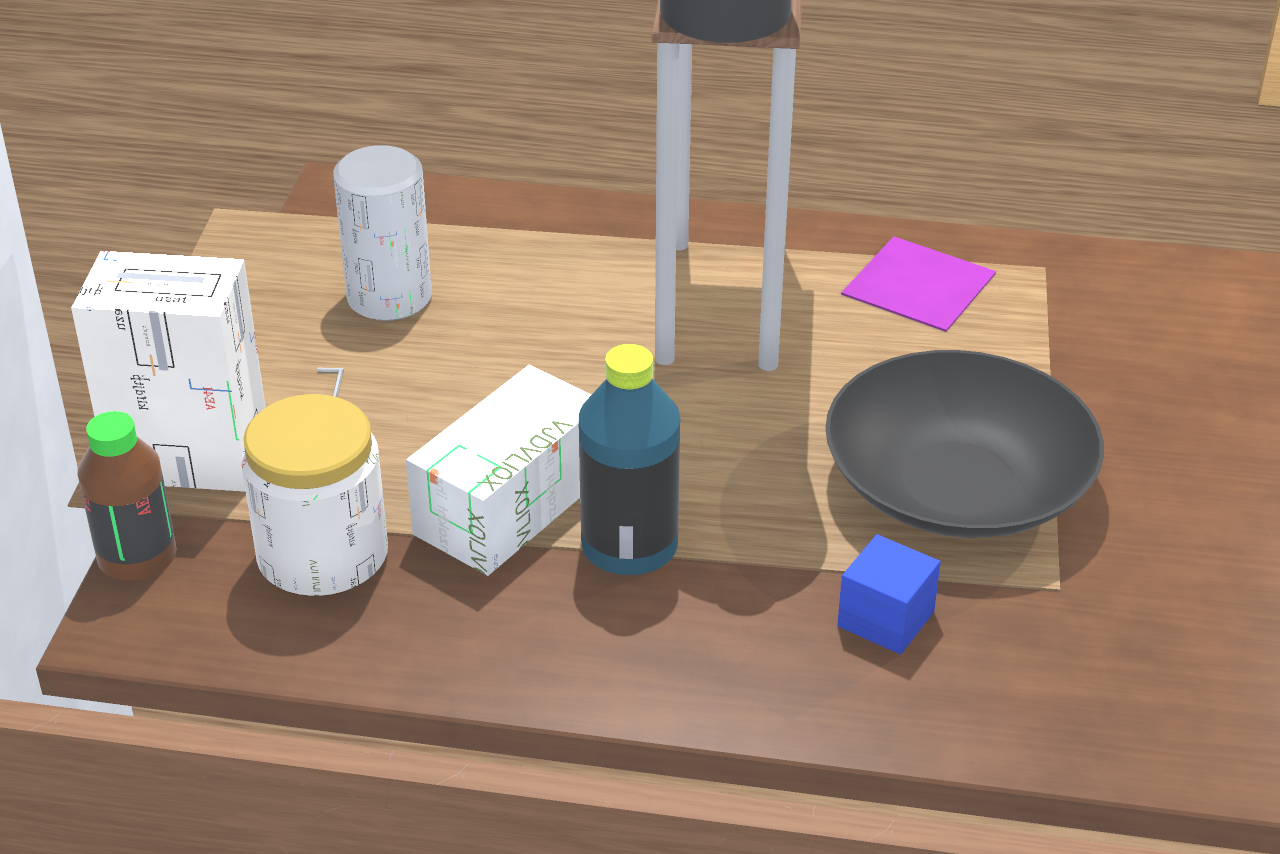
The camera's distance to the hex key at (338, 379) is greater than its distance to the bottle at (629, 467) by 0.22 m.
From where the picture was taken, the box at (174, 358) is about 1.39 m away.
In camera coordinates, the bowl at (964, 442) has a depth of 1.50 m.
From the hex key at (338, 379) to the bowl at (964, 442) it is 0.46 m.
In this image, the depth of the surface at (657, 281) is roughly 1.53 m.
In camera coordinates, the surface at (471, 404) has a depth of 1.54 m.
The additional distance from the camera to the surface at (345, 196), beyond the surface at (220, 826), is 0.36 m.
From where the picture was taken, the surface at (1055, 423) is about 1.49 m away.
